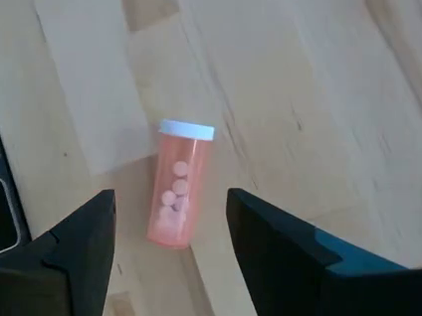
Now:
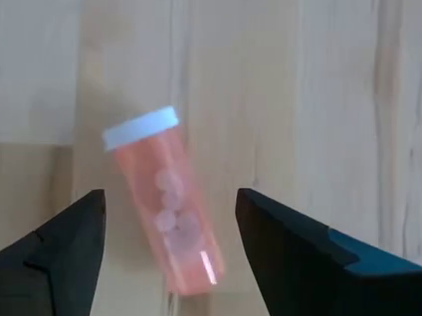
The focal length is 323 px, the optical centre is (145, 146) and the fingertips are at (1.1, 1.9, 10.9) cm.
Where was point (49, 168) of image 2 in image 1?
[148, 173]
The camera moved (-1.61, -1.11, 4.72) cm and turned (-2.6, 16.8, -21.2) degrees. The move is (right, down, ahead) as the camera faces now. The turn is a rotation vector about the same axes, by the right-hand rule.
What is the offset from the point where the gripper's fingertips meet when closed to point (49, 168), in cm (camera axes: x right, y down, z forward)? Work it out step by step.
Same point in image 1: (148, 173)
Lens distortion: small
Corrected for the turn = (148, 173) rotated by (2.6, -16.8, 21.2) degrees = (45, 141)
Parallax in y = 141 − 168 = -27 px
Pixels from centre = 141 − 146 = -5 px
Depth = (focal length × move down − pixels from centre × move ahead) / parallax = (323 × (-1.11) − (-5) × 4.72) / (-27) = (-358.53 − (-23.6)) / (-27) = -334.93 / (-27) = 12.4 cm
Right of the camera = (x − centre x) × depth / focal length = (49 − 145) × 12.4 / 323 = -3.7 cm
Down from the camera = (y − centre y) × depth / focal length = (168 − 146) × 12.4 / 323 = 0.8 cm
From the fingertips = (right, down, depth) − fingertips = (-3.7, 0.8, 12.4) − (1.1, 1.9, 10.9) = (-4.8, -1.1, 1.5) cm
Would the fingertips close on that exact spot? no
